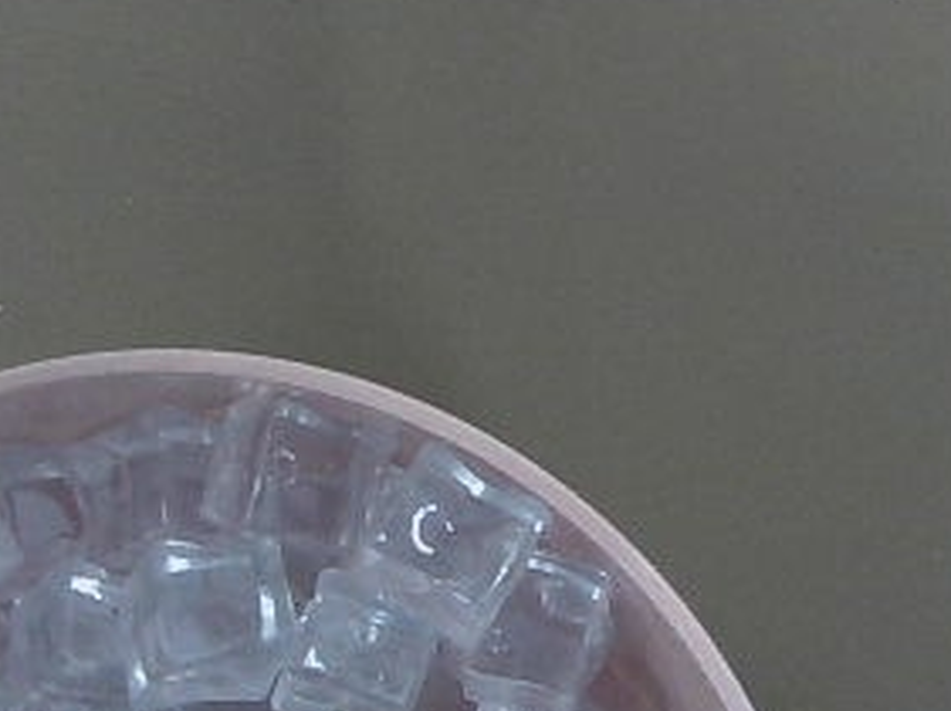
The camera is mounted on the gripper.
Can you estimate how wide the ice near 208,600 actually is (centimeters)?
The ice near 208,600 measures 2.6cm across.
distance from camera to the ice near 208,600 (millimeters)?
The camera is separated from the ice near 208,600 by 263mm.
